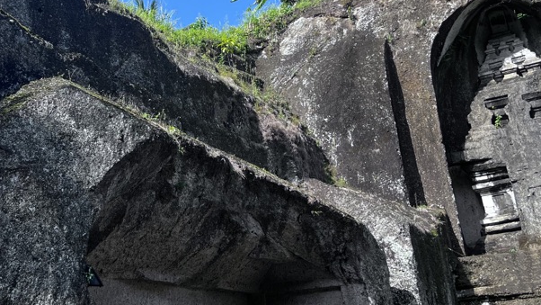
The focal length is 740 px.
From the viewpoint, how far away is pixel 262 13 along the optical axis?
1212cm

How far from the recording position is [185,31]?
10.3 meters

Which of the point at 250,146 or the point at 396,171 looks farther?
the point at 396,171

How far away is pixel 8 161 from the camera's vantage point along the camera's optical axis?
3886 millimetres

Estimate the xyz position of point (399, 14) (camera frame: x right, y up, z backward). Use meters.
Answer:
(1.95, 2.09, -11.40)

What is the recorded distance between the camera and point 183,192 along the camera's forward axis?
5330 mm

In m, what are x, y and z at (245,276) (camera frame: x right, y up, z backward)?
(-0.23, -1.16, -6.96)

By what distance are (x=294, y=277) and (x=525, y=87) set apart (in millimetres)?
6569

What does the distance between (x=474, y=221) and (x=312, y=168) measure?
12.4ft

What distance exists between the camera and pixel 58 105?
14.2 feet

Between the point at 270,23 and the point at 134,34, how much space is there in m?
4.82

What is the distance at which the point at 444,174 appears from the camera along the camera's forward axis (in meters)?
10.4

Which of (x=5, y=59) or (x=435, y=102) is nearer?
(x=5, y=59)

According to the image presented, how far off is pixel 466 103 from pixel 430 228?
4110 millimetres

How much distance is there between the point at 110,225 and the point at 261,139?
378cm

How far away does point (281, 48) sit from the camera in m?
11.5

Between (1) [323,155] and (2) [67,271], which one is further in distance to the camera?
(1) [323,155]

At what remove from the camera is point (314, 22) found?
1164 cm

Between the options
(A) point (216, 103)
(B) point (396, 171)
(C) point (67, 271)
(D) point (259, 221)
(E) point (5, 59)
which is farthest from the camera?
(B) point (396, 171)

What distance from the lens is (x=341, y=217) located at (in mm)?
6850

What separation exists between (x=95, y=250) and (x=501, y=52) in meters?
9.27

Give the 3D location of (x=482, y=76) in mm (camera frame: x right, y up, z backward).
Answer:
(3480, 1254, -12578)

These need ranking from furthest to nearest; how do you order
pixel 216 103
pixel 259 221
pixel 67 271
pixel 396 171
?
pixel 396 171 → pixel 216 103 → pixel 259 221 → pixel 67 271
